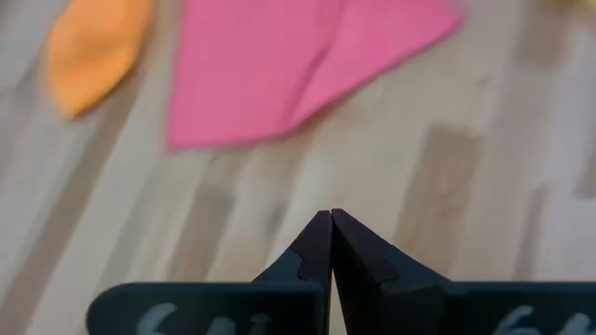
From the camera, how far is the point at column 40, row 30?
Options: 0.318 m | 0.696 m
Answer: 0.318 m
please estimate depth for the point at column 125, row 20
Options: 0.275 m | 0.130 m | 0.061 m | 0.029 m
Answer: 0.275 m
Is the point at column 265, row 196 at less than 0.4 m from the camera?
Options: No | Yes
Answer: Yes
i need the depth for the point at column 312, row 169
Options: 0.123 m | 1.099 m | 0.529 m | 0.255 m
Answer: 0.255 m
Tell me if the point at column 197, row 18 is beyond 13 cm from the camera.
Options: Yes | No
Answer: Yes
